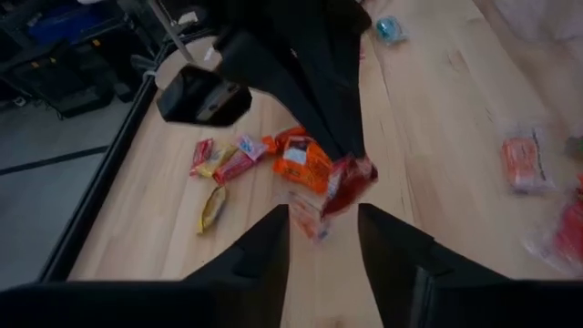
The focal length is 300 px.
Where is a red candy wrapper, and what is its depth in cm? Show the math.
Location: (240, 163)
Edge pixels: (217, 183), (247, 156)
Span in the image = sqrt((247 - 217)^2 + (183 - 156)^2) = 40 px
Actual span: about 4.6 cm
Depth = focal length * actual span / span in the image = 300 * 4.6 / 40 = 34.5 cm
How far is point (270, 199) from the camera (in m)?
0.312
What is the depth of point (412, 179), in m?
0.273
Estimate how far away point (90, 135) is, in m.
2.282
